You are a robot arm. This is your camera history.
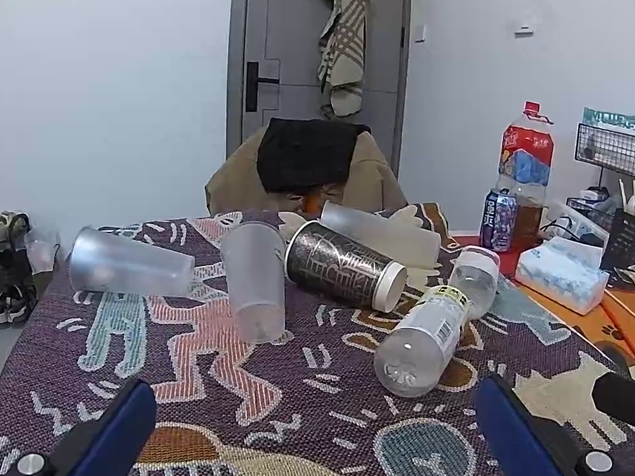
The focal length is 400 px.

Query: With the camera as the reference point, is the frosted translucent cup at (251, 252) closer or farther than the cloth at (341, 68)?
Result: Closer.
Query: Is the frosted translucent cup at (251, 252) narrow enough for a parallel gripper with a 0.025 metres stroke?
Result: No.
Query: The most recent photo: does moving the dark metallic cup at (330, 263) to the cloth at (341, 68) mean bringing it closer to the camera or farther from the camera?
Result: Farther.
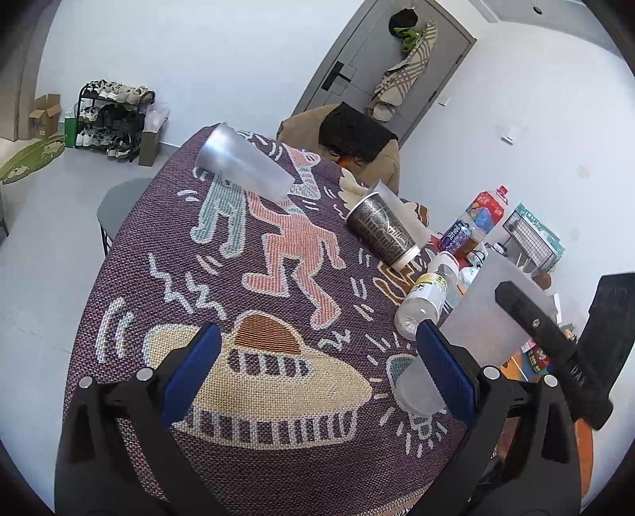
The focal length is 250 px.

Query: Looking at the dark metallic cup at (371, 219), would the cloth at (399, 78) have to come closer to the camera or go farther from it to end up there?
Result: Closer.
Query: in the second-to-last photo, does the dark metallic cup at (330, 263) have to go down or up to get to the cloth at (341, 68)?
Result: Up.
